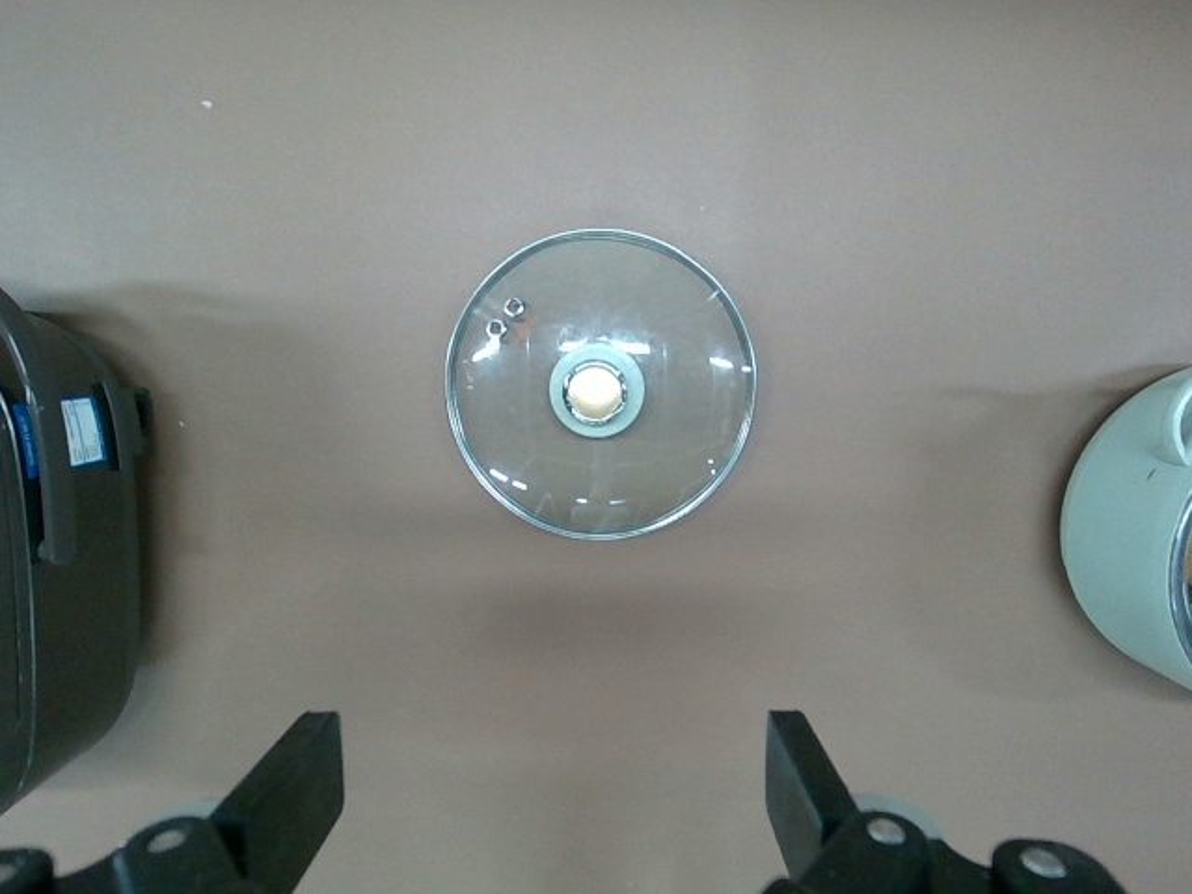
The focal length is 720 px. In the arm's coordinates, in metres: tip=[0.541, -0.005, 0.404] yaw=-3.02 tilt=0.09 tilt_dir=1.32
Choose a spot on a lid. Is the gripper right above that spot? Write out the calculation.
Lid: at (602, 373)
Where the gripper would land: (605, 445)
Error right in the image ≈ 0.000 m
Error up in the image ≈ 0.059 m
Image right, in the arm's axes = (cos(yaw), sin(yaw)) = (cos(-3.02), sin(-3.02)) = (-0.993, -0.121)
Image up, in the arm's axes = (-sin(yaw), cos(yaw)) = (0.121, -0.993)
Move = error right · image right + error up · image up = 0.000 · (-0.993, -0.121) + 0.059 · (0.121, -0.993) = (0.007, -0.059) m
Target = tip + move = (0.541, -0.005) + (0.007, -0.059) = (0.548, -0.064) m
Length of the move = √(0.007² + (-0.059)²) = 0.059 m
Lined up (within 0.02 m)? 0.059 ≥ 0.02, so no
